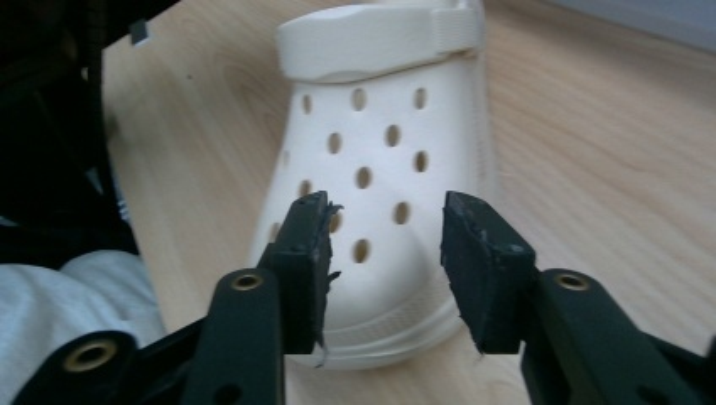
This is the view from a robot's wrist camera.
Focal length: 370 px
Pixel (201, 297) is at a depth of 218 mm.
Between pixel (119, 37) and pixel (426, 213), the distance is 468 mm.
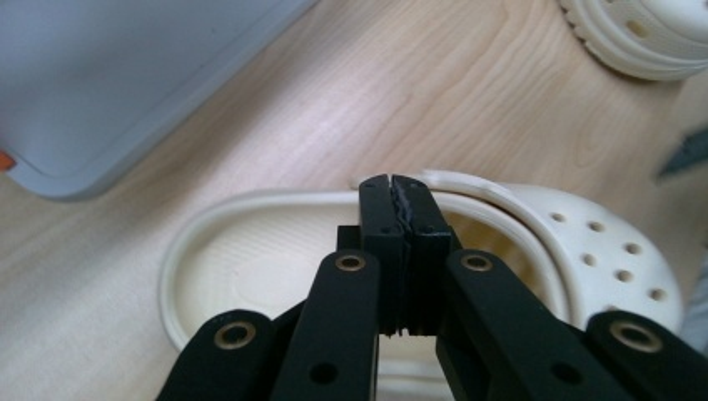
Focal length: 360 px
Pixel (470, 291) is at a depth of 66 mm.
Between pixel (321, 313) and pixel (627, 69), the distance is 361 mm.
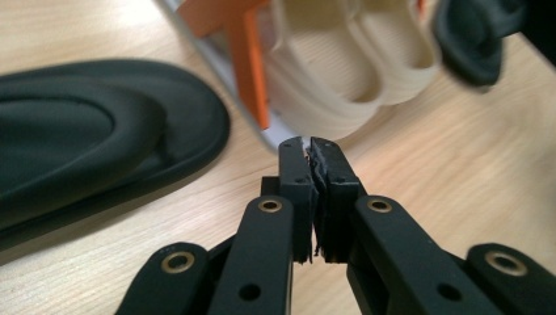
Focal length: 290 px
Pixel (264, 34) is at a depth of 213 mm.
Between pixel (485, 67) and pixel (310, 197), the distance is 414 mm.
